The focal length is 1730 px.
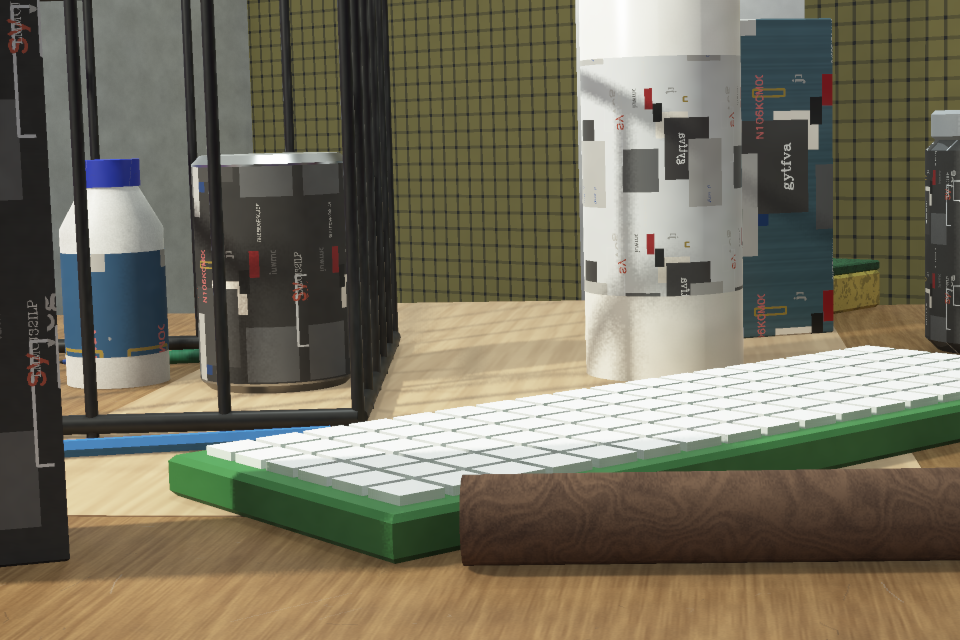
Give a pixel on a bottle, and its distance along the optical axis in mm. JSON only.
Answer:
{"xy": [118, 281], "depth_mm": 827}

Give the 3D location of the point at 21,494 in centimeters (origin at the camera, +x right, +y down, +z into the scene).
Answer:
(-13.0, 4.9, 49.1)

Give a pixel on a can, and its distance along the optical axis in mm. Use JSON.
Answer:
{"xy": [276, 271], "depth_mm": 793}

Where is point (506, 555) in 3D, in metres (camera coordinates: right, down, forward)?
(0.007, 0.064, 0.468)

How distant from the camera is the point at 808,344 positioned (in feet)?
3.032

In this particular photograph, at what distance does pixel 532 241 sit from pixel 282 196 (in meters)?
2.983

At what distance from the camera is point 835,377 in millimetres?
691

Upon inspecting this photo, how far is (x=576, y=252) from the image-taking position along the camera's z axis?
3691 millimetres

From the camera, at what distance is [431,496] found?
19.60 inches

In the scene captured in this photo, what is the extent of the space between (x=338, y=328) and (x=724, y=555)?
1.235 ft

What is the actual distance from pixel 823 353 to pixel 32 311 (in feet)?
1.282

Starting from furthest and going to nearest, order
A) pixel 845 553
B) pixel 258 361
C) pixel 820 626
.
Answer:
pixel 258 361 > pixel 845 553 > pixel 820 626

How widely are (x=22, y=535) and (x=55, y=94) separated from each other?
347.3 cm

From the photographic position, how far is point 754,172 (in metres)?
0.948

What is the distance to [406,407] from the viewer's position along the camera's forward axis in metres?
0.752

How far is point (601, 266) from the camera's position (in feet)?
2.671

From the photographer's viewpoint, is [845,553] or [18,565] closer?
[845,553]

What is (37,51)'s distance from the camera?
481 millimetres

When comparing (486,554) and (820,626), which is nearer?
(820,626)
